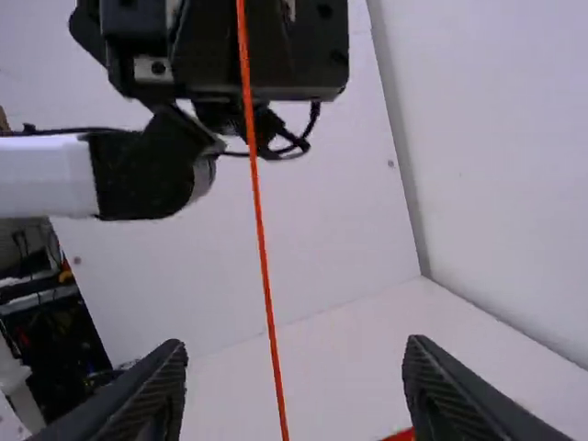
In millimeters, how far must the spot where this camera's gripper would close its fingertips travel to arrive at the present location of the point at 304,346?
704

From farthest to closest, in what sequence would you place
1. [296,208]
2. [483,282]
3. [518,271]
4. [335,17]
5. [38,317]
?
1. [38,317]
2. [296,208]
3. [483,282]
4. [518,271]
5. [335,17]

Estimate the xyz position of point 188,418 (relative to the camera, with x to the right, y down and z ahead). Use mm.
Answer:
(-189, 344, 635)

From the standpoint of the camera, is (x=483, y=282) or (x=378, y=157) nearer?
(x=483, y=282)

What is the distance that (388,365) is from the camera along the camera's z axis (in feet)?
2.088

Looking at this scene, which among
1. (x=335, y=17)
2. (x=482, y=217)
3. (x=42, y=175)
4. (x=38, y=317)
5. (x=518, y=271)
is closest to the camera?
(x=335, y=17)

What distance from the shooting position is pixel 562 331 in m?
0.565

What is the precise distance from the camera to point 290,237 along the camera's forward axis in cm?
84.1

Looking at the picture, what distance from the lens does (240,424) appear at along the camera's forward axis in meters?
0.590

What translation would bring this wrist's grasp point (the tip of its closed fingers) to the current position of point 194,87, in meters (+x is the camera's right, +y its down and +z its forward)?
(-0.041, -0.090, 0.049)

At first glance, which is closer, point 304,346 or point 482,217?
point 482,217

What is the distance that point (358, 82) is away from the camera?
32.07 inches

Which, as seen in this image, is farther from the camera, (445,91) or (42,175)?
(445,91)

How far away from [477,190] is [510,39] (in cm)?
25.8

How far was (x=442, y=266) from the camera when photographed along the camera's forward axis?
869 mm

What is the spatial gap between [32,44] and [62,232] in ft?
1.196

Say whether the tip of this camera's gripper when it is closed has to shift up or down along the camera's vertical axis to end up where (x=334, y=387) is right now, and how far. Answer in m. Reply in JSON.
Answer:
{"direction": "down", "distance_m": 0.244}

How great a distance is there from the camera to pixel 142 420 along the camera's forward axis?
7.1 centimetres

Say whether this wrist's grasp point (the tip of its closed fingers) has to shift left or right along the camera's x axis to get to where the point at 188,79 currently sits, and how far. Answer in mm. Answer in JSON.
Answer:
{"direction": "left", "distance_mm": 42}

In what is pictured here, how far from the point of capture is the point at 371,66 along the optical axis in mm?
815

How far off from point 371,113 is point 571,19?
0.434 meters

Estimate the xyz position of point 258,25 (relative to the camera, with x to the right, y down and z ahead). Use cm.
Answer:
(-1.3, -7.0, 12.6)

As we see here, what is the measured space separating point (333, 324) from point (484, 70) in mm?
578

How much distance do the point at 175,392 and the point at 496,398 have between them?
7.0 cm

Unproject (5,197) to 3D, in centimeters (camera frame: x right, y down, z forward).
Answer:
(-19.3, -1.9, 23.9)

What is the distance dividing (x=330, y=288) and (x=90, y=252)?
21.34 inches

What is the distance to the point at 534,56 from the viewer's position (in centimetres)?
48.4
